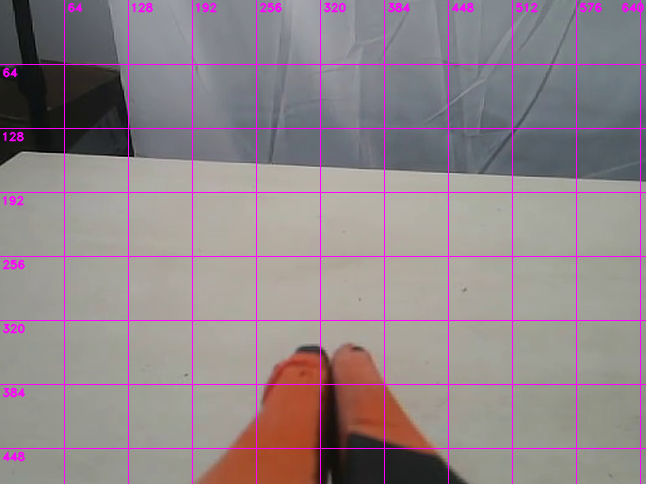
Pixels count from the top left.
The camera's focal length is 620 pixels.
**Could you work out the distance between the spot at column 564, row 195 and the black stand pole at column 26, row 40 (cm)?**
64.7cm.

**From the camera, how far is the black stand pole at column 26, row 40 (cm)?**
74.6cm.

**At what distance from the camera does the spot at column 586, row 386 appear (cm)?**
39.7cm.

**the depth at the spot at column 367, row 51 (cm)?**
75.2cm.

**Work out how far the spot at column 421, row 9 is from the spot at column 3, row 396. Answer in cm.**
58.9cm.

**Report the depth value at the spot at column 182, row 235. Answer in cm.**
55.5cm.

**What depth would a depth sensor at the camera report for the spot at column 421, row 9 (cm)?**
72.3cm.

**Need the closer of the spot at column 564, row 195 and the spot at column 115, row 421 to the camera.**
The spot at column 115, row 421.

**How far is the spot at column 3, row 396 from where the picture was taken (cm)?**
38.2cm.

